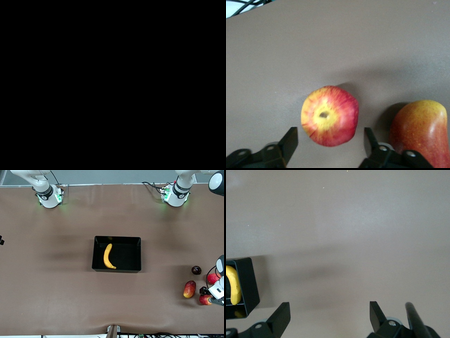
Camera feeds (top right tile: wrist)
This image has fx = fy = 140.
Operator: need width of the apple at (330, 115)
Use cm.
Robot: I'd put it at 6.6cm.
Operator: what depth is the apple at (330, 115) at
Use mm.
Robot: It's about 146mm away.
